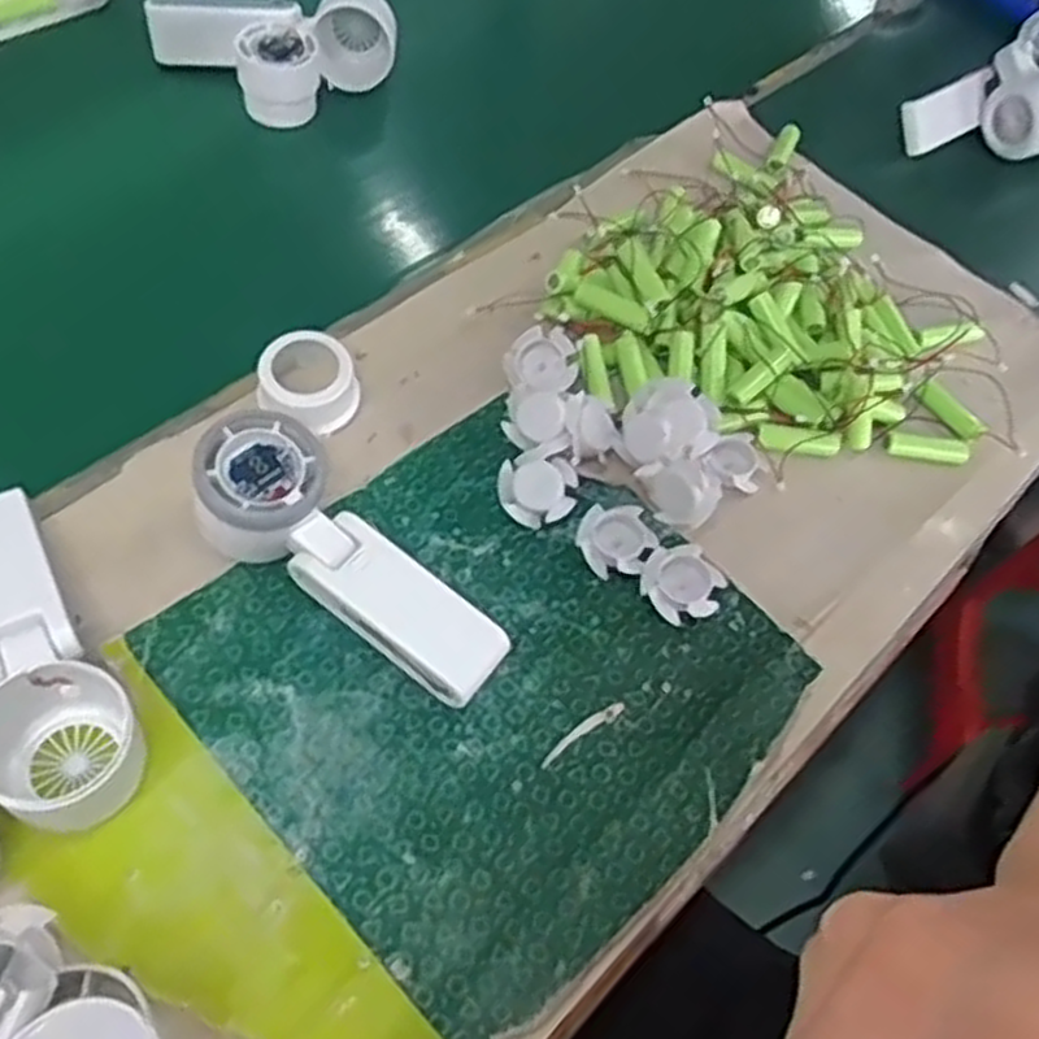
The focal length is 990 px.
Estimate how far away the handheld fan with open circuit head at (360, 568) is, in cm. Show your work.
Opposite edges: (205, 431), (471, 699)
True size ≈ 17.9 cm
Size in the image = √((471 - 205)² + (699 - 431)²) = 378 px
Distance from the camera = focal length · true size / size in the image = 990 · 17.9 / 378 = 46.9 cm
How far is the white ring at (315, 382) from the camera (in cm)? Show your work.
Opposite edges: (318, 330), (318, 436)
True size ≈ 5.6 cm
Size in the image = 436 - 330 = 106 px
Distance from the camera = focal length · true size / size in the image = 990 · 5.6 / 106 = 52.3 cm
